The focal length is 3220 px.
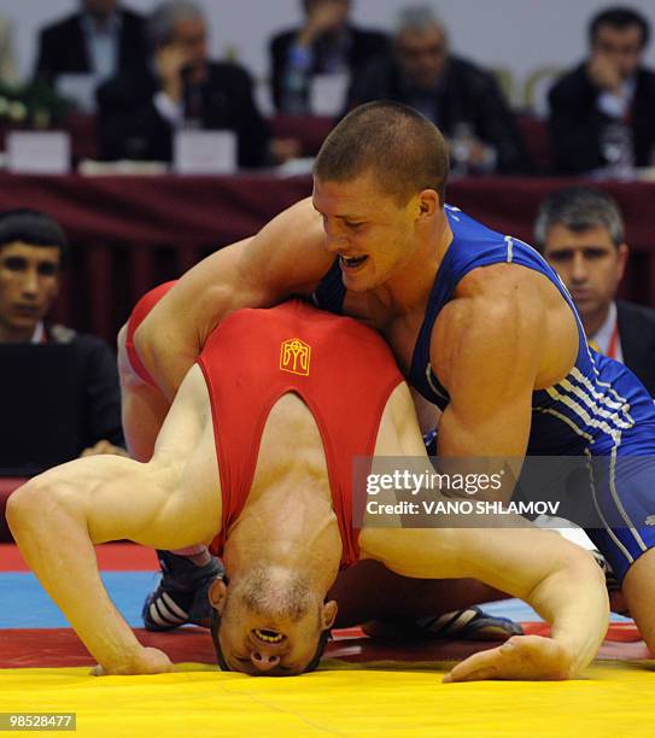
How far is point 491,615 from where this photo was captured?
24.4ft

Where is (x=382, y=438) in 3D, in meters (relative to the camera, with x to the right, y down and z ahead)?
(0.11, 0.13, 6.16)

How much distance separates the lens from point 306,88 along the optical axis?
14687 mm

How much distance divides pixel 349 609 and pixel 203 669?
841 mm

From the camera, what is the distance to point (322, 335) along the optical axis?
6.44 m

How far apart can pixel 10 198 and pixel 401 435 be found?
5229 mm

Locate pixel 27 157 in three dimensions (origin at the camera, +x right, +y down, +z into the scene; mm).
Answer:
(-1109, -782, 11891)

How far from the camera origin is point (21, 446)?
9.89 meters

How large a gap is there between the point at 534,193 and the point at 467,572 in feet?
18.1

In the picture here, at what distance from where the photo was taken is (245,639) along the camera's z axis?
5.70 metres

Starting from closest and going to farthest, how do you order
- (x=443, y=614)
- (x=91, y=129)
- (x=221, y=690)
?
(x=221, y=690) < (x=443, y=614) < (x=91, y=129)

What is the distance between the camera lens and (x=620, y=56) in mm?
13789

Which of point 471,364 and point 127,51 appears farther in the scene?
point 127,51

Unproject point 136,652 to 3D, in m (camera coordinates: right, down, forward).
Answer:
(-0.33, 0.50, 5.66)

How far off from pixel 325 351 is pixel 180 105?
6906 mm

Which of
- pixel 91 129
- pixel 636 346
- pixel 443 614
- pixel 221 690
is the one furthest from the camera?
pixel 91 129

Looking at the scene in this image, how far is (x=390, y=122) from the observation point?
245 inches

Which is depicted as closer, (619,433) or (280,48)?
(619,433)

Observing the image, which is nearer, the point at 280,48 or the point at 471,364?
the point at 471,364

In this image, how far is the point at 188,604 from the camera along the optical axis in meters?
7.14

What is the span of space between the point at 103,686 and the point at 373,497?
88 cm

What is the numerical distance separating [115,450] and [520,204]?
7.50ft

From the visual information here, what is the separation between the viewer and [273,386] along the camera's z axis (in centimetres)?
617
